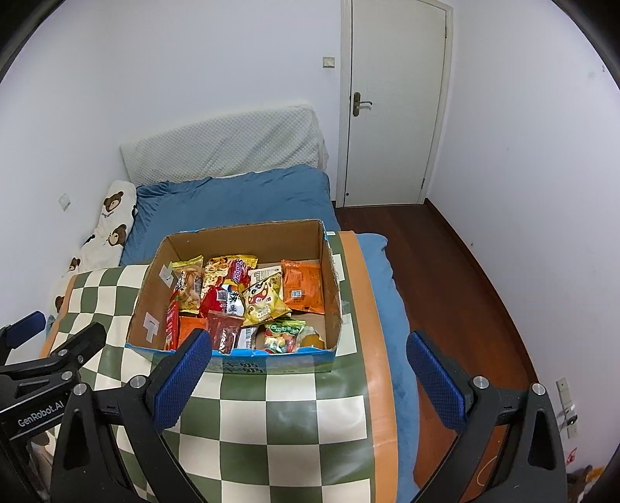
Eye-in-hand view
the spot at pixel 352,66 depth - 46.4 inches
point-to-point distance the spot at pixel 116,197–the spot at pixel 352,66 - 70.1 inches
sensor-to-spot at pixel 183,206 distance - 52.1 inches
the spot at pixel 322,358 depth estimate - 11.7 inches
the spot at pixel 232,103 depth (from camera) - 50.9 inches
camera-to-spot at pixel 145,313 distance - 13.9 inches
